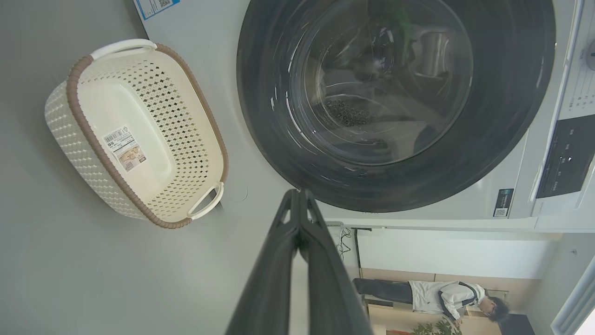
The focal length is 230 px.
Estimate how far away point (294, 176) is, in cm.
47.1
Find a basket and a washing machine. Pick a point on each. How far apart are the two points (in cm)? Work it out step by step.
Basket: pixel (131, 121), depth ≈ 43.8 cm
Washing machine: pixel (403, 105), depth ≈ 40.5 cm
Difference in the image plane ≈ 51.7 cm
Depth difference = 43.8 - 40.5 = 3.3 cm
Straight-line distance = √(difference in the image plane² + depth difference²) = √(51.7² + 3.3²) = 51.8 cm
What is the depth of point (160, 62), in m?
0.394
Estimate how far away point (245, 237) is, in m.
0.791
